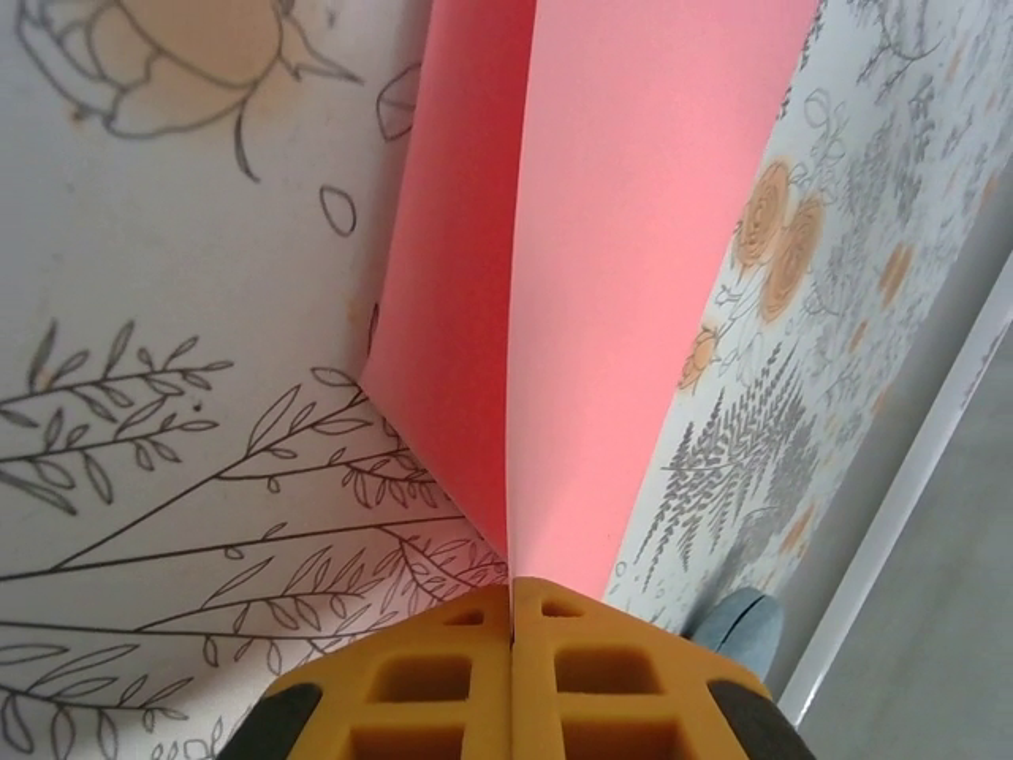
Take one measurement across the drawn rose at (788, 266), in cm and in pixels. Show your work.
Real size ≈ 4.0 cm
Edges: (766, 322), (816, 197)
Size in pixels = √((816 − 766)² + (322 − 197)²) = 135 px
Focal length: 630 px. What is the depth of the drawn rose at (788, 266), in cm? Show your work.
Depth = focal length × real size ÷ size in pixels = 630 × 4.0 ÷ 135 = 18.7 cm
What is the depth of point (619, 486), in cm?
14.7
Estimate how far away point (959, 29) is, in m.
0.234
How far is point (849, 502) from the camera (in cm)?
61.9
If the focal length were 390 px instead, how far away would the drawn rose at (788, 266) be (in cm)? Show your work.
Depth = focal length × real size ÷ size in pixels = 390 × 4.0 ÷ 135 = 11.6 cm
